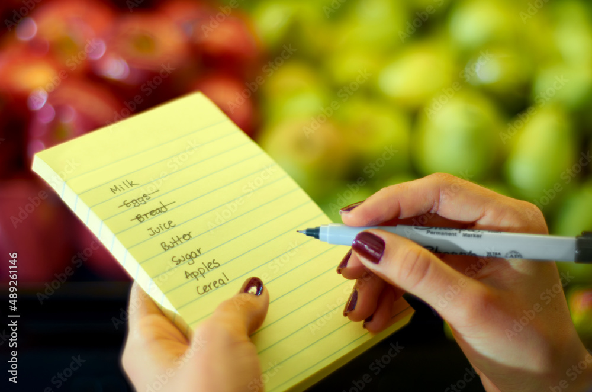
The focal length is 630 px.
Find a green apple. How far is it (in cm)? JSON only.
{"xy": [540, 154], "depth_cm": 39.9}
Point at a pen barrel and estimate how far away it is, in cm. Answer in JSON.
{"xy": [466, 242], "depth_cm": 29.3}
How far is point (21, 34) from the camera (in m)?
0.434
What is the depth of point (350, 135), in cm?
43.2
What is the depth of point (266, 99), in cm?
45.8
